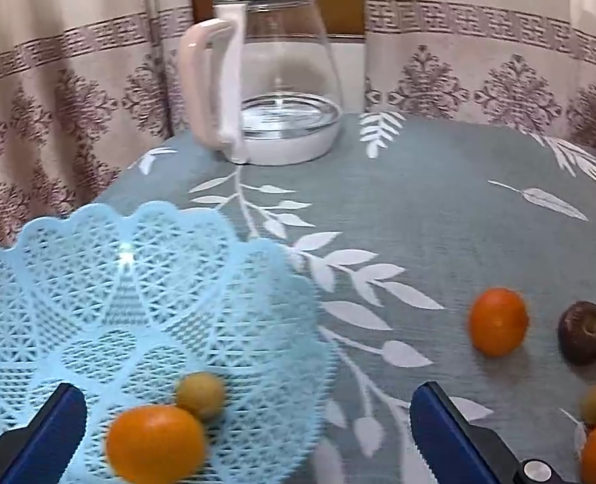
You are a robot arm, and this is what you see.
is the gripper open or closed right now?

it's open

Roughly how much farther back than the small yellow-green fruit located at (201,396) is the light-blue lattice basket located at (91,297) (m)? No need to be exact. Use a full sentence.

The depth gap between the small yellow-green fruit located at (201,396) and the farther light-blue lattice basket located at (91,297) is 0.06 meters.

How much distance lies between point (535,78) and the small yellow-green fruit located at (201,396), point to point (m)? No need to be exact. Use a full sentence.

The segment joining point (535,78) and the small yellow-green fruit located at (201,396) has a length of 0.63 meters.

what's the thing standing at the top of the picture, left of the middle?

a clear jug with a pale handle

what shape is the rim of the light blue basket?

wavy and scalloped

